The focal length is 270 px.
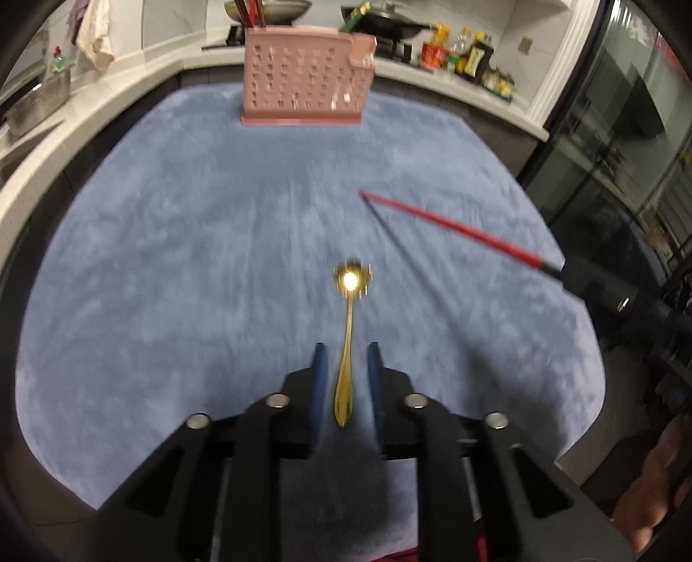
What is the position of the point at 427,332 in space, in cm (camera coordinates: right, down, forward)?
(6.3, 4.0, 19.9)

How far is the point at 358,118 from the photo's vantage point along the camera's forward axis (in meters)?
0.360

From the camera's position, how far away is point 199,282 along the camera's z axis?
18.2 cm

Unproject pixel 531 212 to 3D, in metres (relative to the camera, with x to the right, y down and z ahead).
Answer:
(0.307, -0.113, 0.355)

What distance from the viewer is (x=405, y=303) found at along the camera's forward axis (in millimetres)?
209

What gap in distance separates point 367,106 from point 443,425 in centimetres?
52.3

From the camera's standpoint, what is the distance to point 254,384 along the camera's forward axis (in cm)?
15.4

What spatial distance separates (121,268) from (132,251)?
0.019m

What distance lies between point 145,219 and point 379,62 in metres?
0.736

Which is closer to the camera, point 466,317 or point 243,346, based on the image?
point 243,346

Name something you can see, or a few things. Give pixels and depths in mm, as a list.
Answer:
- pink basket (305, 80): 280 mm
- gold spoon (347, 346): 180 mm
- blue mat (173, 260): 186 mm

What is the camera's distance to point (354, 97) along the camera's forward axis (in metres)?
0.325

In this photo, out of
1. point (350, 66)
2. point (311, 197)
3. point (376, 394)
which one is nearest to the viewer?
point (376, 394)

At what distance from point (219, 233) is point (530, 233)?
0.393 m

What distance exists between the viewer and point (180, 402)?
0.441ft

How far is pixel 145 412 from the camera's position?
0.404 feet

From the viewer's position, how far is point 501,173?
405mm

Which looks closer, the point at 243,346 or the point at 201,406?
the point at 201,406
